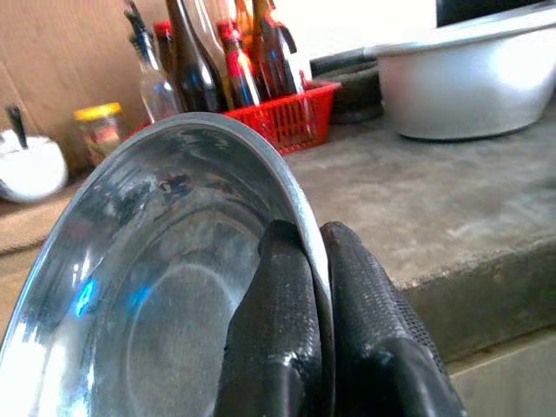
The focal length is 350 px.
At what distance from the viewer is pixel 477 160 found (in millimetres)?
361

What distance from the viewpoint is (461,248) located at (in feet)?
0.766

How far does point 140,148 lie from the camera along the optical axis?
0.506ft

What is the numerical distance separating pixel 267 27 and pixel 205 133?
43.6 centimetres

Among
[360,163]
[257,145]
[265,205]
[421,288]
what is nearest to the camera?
[257,145]

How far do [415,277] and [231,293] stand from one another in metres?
0.129

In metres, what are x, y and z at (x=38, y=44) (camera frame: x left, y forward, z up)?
(0.417, 0.619, 0.279)

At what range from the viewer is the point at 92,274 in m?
0.172

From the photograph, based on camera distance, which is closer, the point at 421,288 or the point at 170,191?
the point at 170,191

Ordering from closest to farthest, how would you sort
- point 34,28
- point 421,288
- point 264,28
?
point 421,288 → point 264,28 → point 34,28

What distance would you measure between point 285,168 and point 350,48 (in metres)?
0.729

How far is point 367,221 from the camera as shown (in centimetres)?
29.4

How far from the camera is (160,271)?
0.167 meters

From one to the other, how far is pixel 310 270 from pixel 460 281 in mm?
181

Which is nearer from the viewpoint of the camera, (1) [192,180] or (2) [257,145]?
(2) [257,145]

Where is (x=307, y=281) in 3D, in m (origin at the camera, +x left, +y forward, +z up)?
(-0.006, 0.068, -0.015)

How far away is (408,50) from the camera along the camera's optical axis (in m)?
0.391

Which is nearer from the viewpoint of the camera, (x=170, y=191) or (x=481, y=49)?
(x=170, y=191)

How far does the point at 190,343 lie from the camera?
0.142 metres

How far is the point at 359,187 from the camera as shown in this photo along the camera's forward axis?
0.361 meters

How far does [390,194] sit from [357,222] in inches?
2.33

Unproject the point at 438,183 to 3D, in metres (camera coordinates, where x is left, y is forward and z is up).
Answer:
(-0.150, 0.329, 0.019)

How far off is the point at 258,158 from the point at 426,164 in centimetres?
32.3
